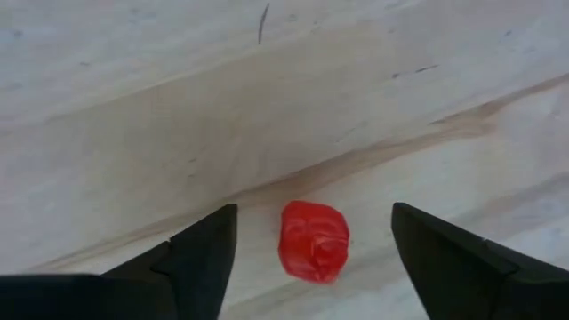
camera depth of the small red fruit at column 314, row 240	9.4 cm
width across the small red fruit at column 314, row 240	2.4 cm
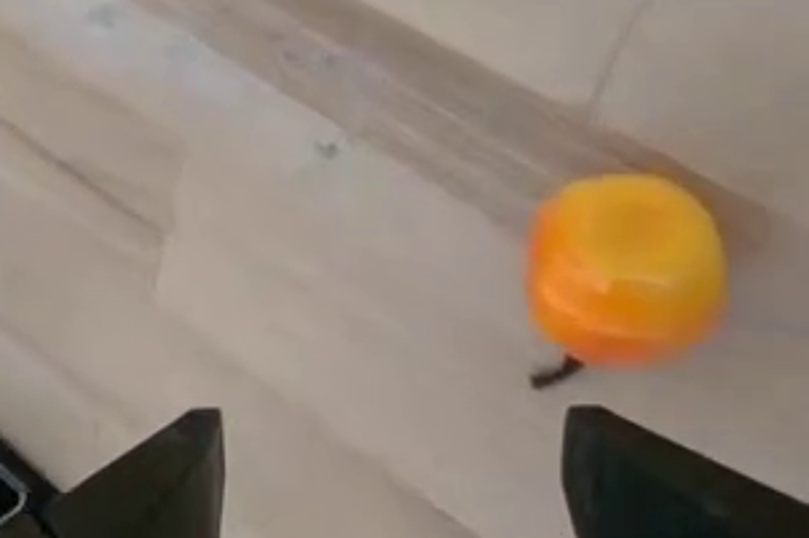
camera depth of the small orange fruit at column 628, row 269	12.9 cm
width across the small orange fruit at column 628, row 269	2.9 cm
